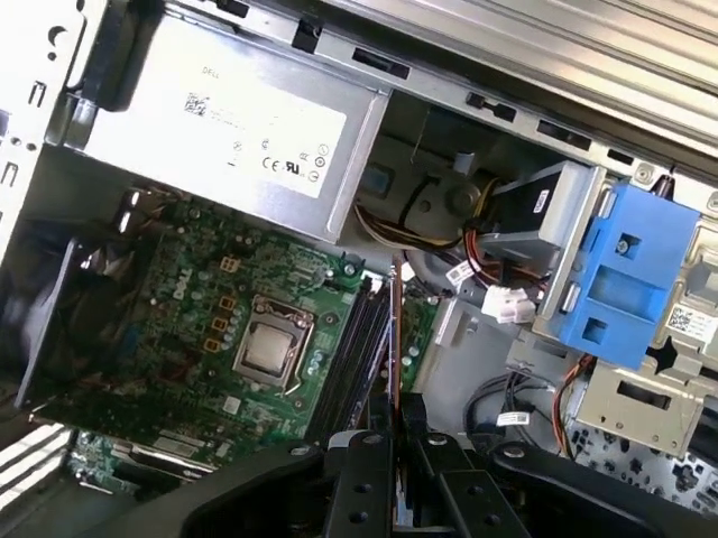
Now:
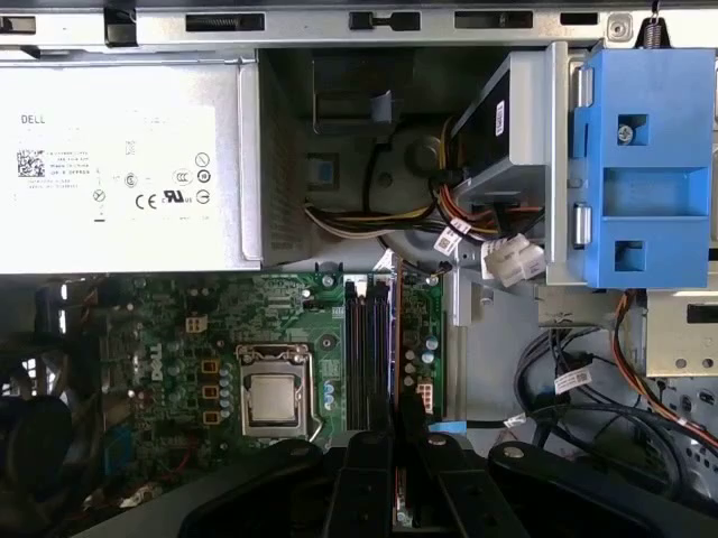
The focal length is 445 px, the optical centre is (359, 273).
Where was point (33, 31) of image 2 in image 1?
[243, 16]
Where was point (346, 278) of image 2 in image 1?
[365, 273]
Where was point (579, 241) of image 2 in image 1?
[564, 308]
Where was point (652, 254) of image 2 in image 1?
[610, 335]
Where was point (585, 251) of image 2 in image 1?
[565, 317]
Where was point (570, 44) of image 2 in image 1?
[608, 171]
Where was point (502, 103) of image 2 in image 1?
[546, 191]
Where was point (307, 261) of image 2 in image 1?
[338, 247]
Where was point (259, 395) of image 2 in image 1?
[259, 341]
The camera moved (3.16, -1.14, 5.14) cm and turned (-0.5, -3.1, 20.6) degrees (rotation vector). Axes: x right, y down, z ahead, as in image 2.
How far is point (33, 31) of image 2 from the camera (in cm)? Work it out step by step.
Same point in image 1: (243, 16)
Lens distortion: small
With the camera's turn undone = (243, 16) rotated by (0.5, 3.1, -20.6) degrees = (185, 68)
Parallax in x = 185 - 33 = 152 px
Pixels from centre = 185 - 359 = -174 px
Depth = (focal length * move right - pixels from centre * move ahead) / parallax = (445 * 3.16 - (-174) * 5.14) / 152 = (1406.2 - (-894.36)) / 152 = 2300.56 / 152 = 15.1 cm
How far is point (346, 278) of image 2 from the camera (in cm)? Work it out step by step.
Same point in image 1: (365, 273)
Lens distortion: small
With the camera's turn undone = (365, 273) rotated by (0.5, 3.1, -20.6) degrees = (388, 263)
Parallax in x = 388 - 346 = 42 px
Pixels from centre = 388 - 359 = 29 px
Depth = (focal length * move right - pixels from centre * move ahead) / parallax = (445 * 3.16 - 29 * 5.14) / 42 = (1406.2 - 149.06) / 42 = 1257.14 / 42 = 29.9 cm
